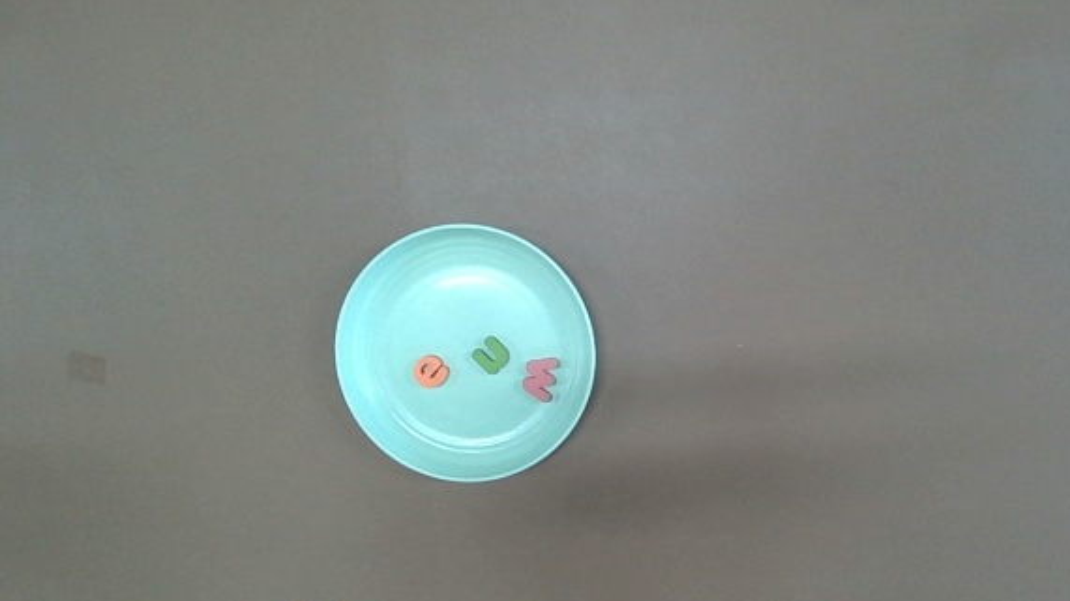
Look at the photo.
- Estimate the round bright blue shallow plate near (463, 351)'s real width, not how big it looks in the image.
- 19.8 centimeters
